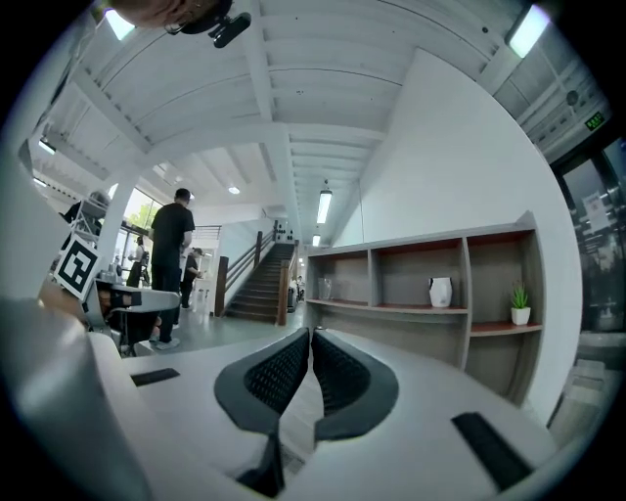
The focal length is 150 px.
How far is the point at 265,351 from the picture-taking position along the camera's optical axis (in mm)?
68

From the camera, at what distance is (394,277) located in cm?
53.5

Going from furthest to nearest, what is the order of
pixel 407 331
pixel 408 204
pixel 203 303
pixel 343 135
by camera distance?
pixel 203 303 > pixel 343 135 > pixel 408 204 > pixel 407 331

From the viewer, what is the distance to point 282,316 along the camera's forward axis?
2801mm

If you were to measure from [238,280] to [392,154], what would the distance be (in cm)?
412.8

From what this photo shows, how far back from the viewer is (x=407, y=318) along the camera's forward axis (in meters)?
0.474

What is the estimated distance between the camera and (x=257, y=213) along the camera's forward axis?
15.043ft

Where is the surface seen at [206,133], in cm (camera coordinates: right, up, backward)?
(-128.0, 141.7, -124.3)

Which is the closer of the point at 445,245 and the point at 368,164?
the point at 445,245

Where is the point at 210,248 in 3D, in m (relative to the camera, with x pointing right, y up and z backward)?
(-3.387, 0.123, -4.268)

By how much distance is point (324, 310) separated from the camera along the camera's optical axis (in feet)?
2.443

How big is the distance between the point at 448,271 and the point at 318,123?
169.9cm

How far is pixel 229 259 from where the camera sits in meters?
3.262

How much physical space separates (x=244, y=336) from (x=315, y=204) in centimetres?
294.9

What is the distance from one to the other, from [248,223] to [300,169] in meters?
2.758

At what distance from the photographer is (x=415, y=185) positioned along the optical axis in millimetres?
943

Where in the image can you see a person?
(173, 245)

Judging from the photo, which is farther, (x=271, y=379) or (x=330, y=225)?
(x=330, y=225)
